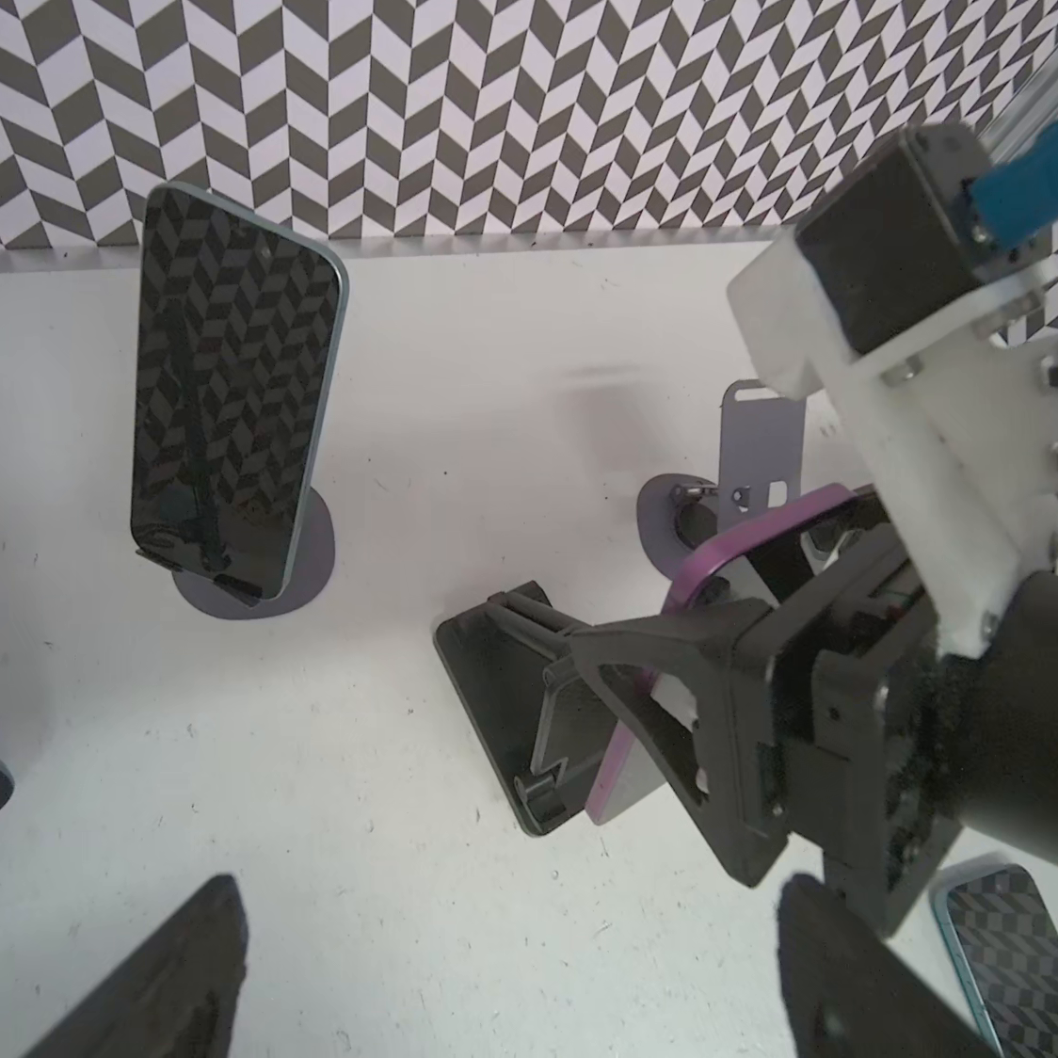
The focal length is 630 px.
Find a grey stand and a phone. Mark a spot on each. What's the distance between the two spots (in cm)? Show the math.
Grey stand: pixel (314, 557), depth ≈ 34.9 cm
Phone: pixel (246, 291), depth ≈ 22.2 cm
Gap across the image ≈ 9.1 cm
Depth gap = 34.9 − 22.2 = 12.7 cm
Straight-line distance = √(gap across the image² + depth gap²) = √(9.1² + 12.7²) = 15.6 cm
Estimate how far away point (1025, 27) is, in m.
0.537
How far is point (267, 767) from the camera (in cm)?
30.0
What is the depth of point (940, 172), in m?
0.115
